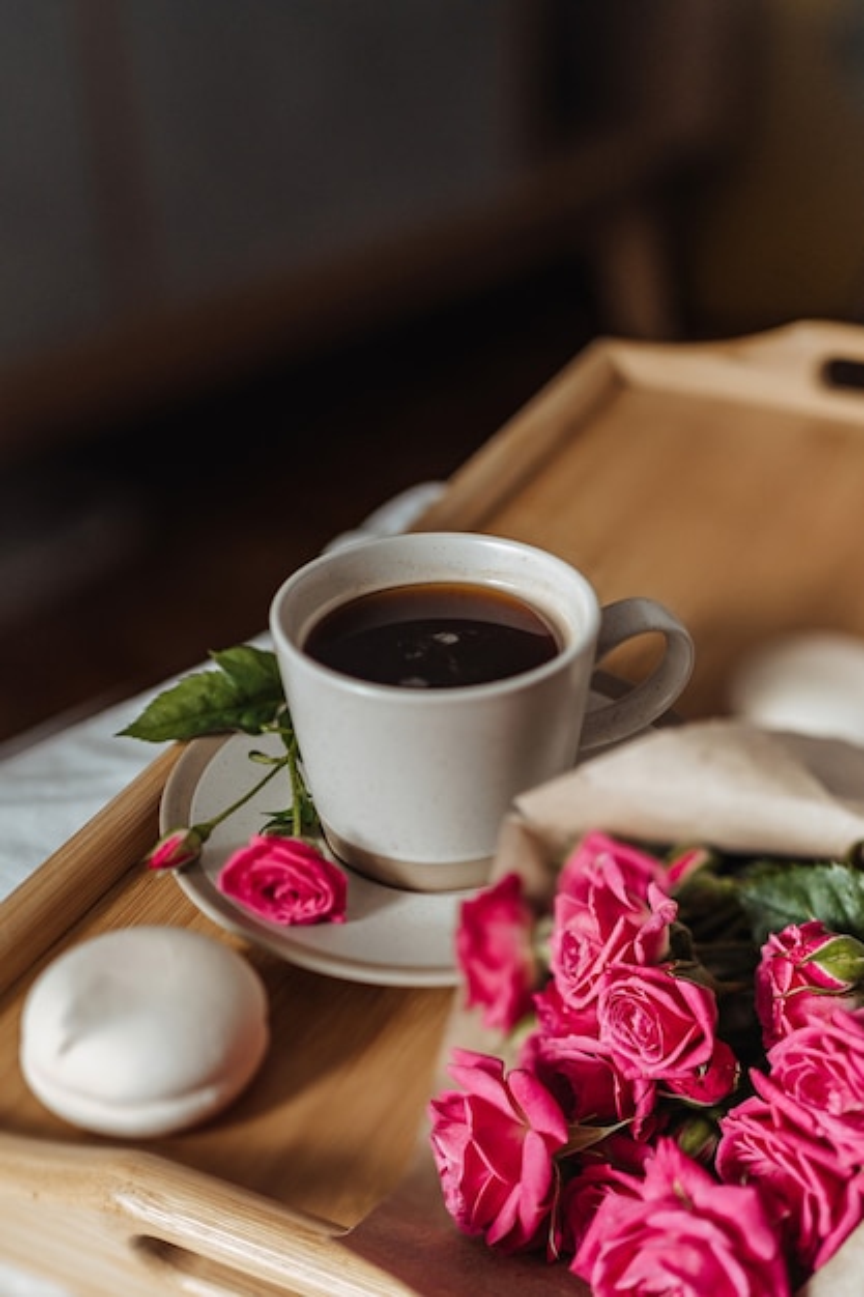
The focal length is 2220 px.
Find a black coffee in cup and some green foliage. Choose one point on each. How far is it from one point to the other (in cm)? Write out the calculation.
Black coffee in cup: at (434, 637), depth: about 59.7 cm
Green foliage: at (216, 699), depth: about 64.3 cm
Offset across the image: about 6.5 cm
Depth offset = 64.3 - 59.7 = 4.6 cm
Total distance = sqrt(offset across the image^2 + depth offset^2) = sqrt(6.5^2 + 4.6^2) = 8.0 cm
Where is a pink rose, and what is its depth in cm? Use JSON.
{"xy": [680, 1237], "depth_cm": 50.7}
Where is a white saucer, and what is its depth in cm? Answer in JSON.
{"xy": [326, 949], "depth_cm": 60.5}
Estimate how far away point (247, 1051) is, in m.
0.57
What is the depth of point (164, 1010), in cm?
55.3
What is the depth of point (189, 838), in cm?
62.7
